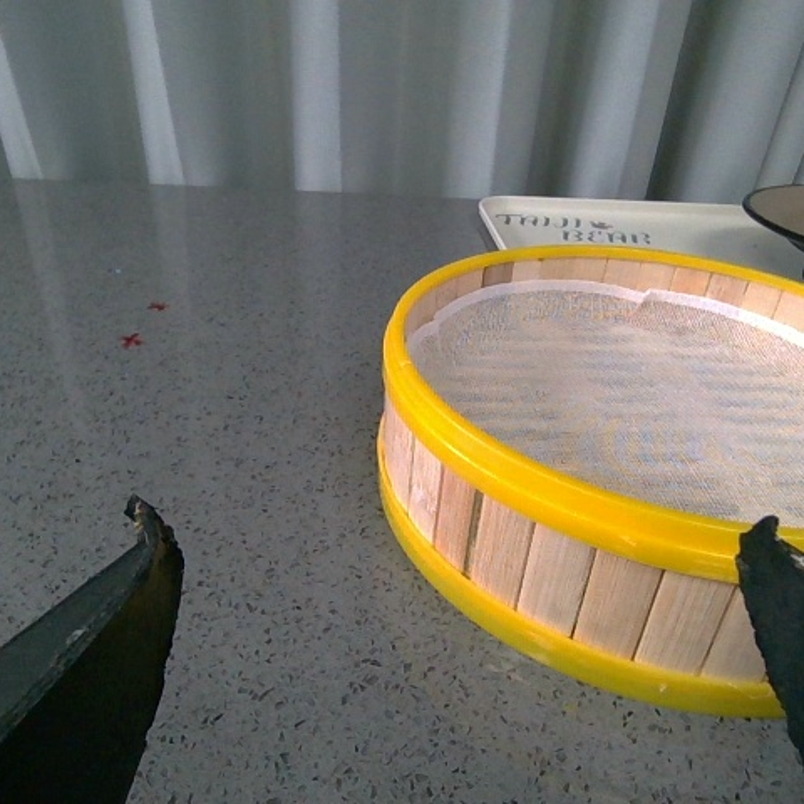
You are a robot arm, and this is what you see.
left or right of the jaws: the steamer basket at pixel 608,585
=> Right
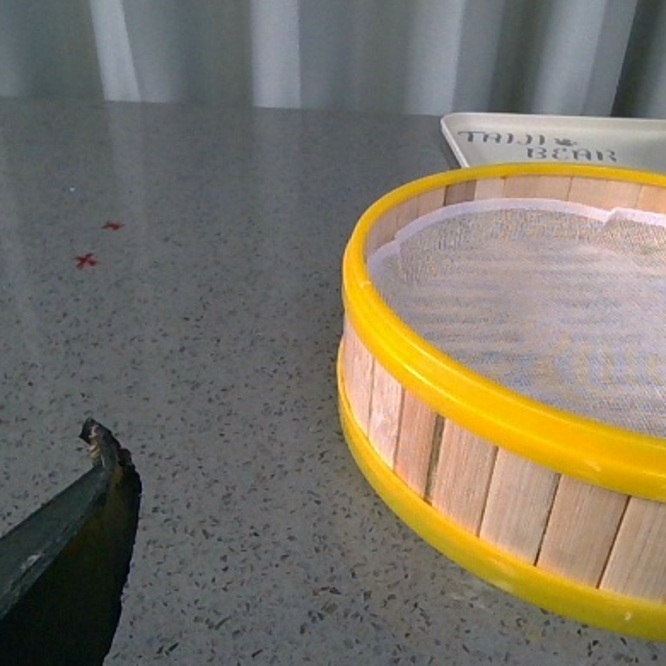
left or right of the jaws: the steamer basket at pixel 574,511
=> Right
